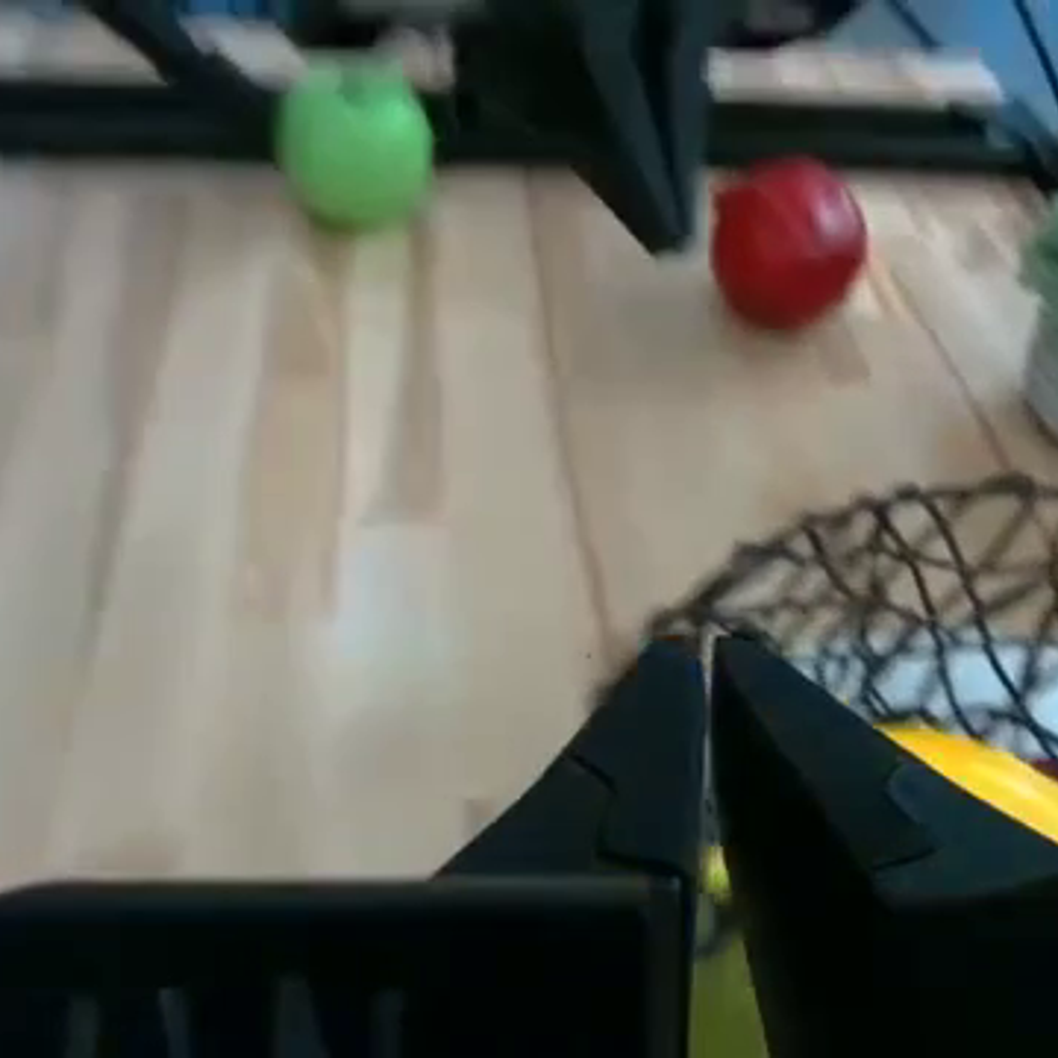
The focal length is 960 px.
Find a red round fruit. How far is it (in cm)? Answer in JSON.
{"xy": [792, 224], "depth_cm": 46.7}
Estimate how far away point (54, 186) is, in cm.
53.4
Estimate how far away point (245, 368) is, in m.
0.451
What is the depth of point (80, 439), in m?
0.411
